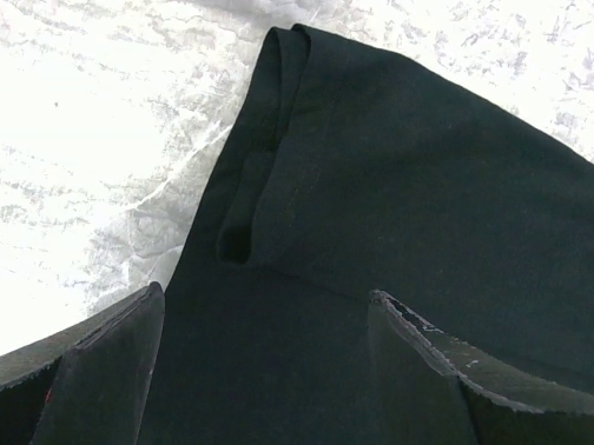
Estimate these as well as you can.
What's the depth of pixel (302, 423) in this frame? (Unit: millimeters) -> 260mm
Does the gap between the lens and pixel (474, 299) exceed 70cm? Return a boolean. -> false
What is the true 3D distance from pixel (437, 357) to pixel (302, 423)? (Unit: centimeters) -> 19.3cm
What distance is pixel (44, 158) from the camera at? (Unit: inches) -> 8.2in
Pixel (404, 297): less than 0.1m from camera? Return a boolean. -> false
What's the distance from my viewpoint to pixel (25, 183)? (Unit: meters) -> 0.206m
